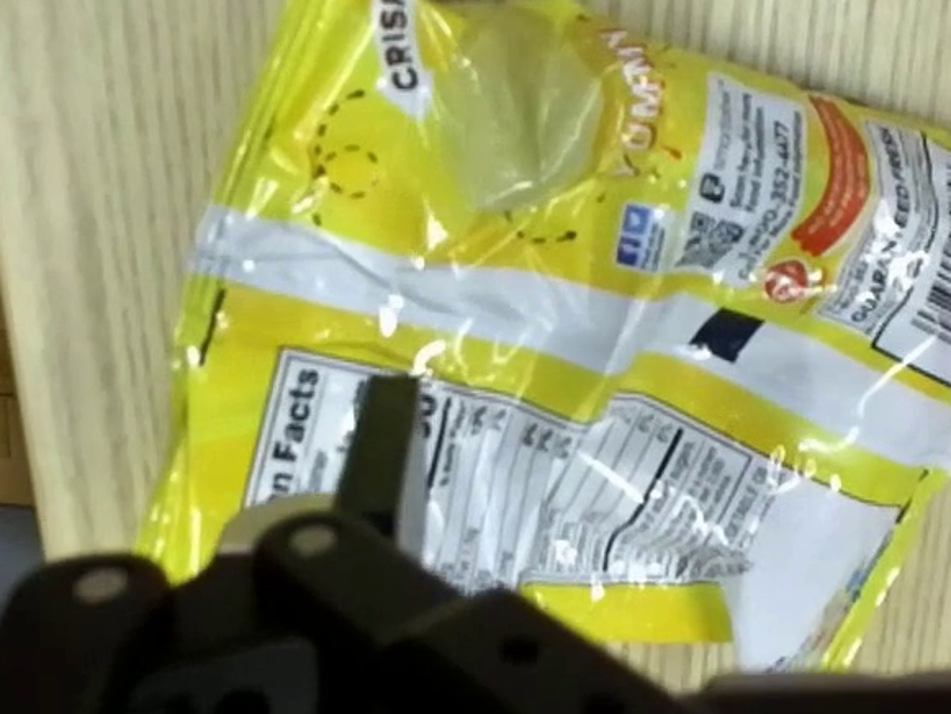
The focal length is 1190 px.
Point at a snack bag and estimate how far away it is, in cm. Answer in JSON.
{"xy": [703, 275], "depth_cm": 19.9}
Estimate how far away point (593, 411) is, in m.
0.202
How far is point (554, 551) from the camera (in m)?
0.210
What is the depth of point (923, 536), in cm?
26.5
